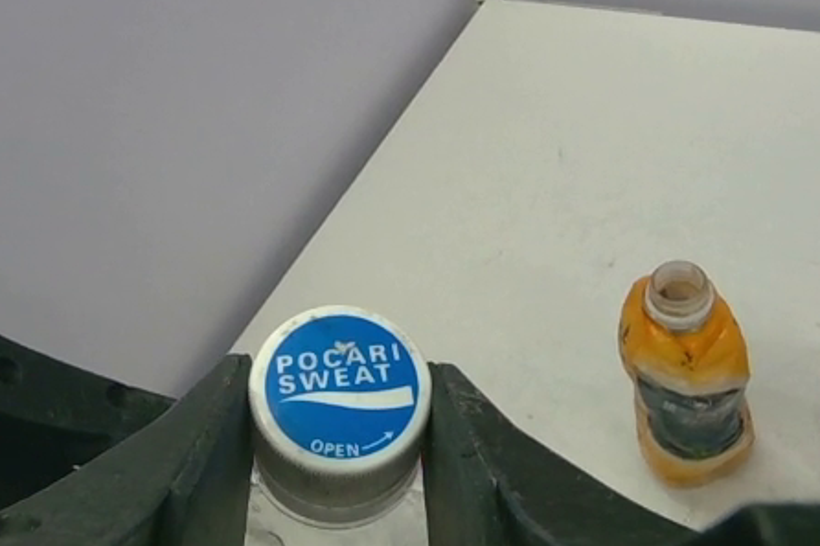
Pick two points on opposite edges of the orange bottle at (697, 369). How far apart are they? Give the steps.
Real size ≈ 5.7 cm
Edge pixels: (634, 384), (747, 359)
Size in the image = √((747 − 634)² + (384 − 359)²) = 116 px
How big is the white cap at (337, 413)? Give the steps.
Real size ≈ 3.5 cm
Edge pixels: (326, 522), (348, 308)
Size in the image = √((348 − 326)² + (522 − 308)²) = 215 px
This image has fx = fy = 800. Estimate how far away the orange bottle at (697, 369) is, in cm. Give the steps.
Depth = focal length × real size / size in the image = 800 × 5.7 / 116 = 39.3 cm
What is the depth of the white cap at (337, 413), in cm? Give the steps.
Depth = focal length × real size / size in the image = 800 × 3.5 / 215 = 13.0 cm
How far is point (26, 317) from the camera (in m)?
0.60
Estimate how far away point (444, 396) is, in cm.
12.2
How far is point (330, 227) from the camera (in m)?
0.80
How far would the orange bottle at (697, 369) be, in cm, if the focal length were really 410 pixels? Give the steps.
Depth = focal length × real size / size in the image = 410 × 5.7 / 116 = 20.1 cm
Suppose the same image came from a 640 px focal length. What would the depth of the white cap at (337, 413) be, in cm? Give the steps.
Depth = focal length × real size / size in the image = 640 × 3.5 / 215 = 10.4 cm
